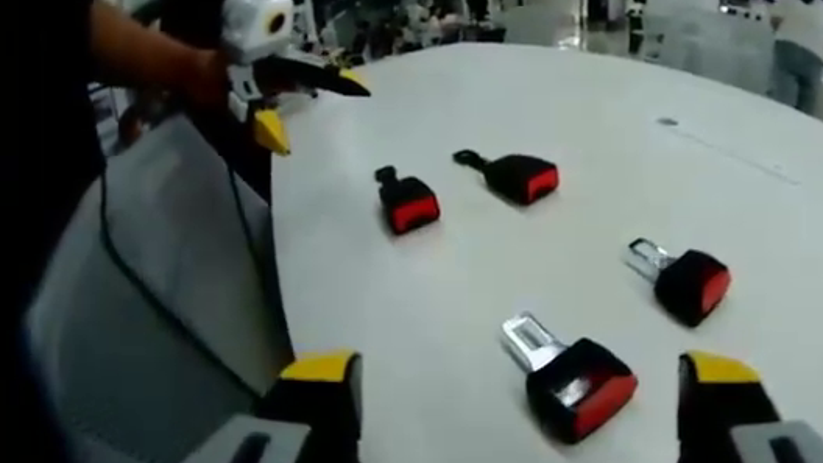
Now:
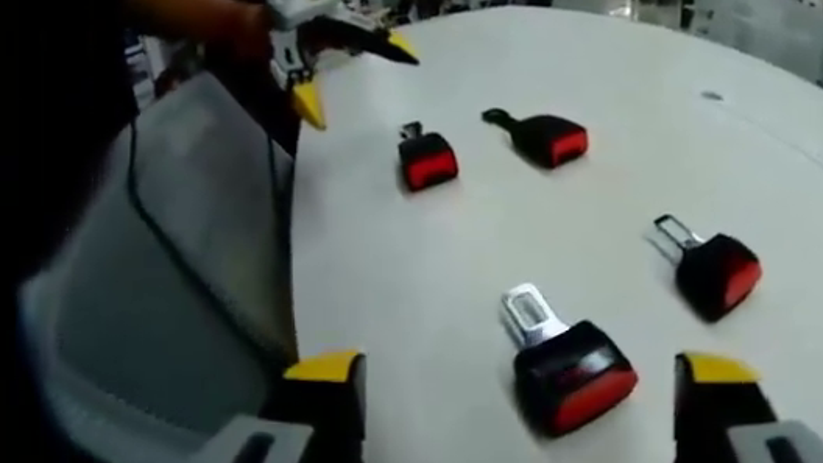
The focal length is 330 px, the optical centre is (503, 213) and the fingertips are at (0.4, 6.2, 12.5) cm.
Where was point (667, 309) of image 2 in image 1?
[651, 320]
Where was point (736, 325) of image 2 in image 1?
[714, 329]
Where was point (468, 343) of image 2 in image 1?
[475, 369]
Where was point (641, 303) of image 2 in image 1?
[626, 318]
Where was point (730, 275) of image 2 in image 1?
[704, 285]
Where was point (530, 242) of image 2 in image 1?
[518, 274]
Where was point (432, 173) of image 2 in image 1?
[415, 216]
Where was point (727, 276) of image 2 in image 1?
[701, 287]
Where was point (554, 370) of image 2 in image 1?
[565, 382]
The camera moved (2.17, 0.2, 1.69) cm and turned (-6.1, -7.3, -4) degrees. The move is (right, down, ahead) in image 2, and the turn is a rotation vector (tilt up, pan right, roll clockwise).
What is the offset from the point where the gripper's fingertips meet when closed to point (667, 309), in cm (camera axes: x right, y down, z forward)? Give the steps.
Match in image 1: (651, 320)
Lens distortion: too large to triangulate
Estimated depth ≈ 18.2 cm
Right of the camera ≈ 10.3 cm
Down from the camera ≈ 6.0 cm
Offset = (right, down, depth) − fingertips = (10.3, 6.0, 18.2) − (0.4, 6.2, 12.5) = (9.9, -0.2, 5.7) cm
Would the fingertips close on that exact spot? no
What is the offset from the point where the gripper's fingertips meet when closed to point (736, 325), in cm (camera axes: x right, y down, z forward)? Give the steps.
Match in image 1: (714, 329)
Lens distortion: too large to triangulate
Estimated depth ≈ 16.4 cm
Right of the camera ≈ 14.9 cm
Down from the camera ≈ 7.1 cm
Offset = (right, down, depth) − fingertips = (14.9, 7.1, 16.4) − (0.4, 6.2, 12.5) = (14.5, 0.9, 3.9) cm
Would the fingertips close on that exact spot? no
